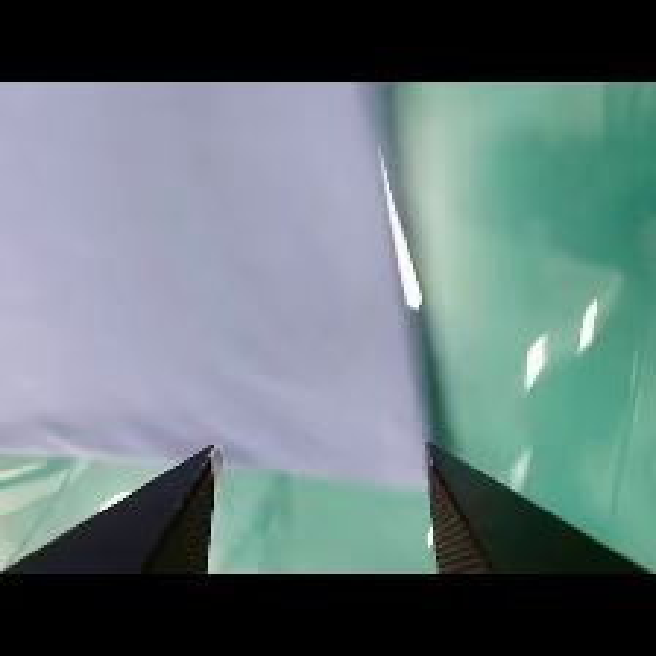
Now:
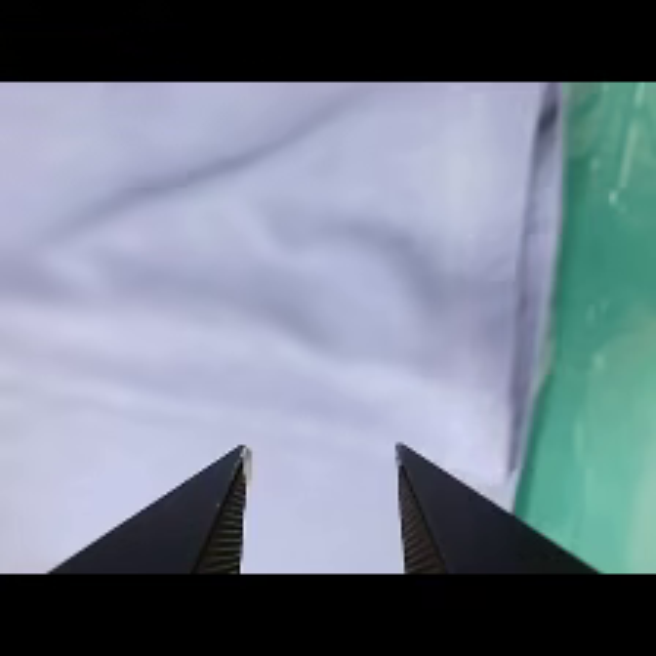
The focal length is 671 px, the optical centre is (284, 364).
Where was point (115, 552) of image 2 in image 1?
on the gripper
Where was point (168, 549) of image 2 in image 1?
on the gripper
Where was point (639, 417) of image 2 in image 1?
out of view
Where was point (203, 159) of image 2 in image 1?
out of view
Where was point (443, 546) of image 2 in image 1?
on the gripper
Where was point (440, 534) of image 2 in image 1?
on the gripper
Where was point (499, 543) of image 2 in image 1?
on the gripper
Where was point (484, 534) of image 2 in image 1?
on the gripper
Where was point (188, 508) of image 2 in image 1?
on the gripper
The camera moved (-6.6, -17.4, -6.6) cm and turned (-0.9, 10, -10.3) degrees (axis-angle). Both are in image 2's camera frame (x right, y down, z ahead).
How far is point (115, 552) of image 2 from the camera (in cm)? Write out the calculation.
In image 1: it moves with the camera, so can't triangulate
Depth ≈ 11.1 cm
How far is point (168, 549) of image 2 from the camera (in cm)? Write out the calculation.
In image 1: it moves with the camera, so can't triangulate
Depth ≈ 11.2 cm
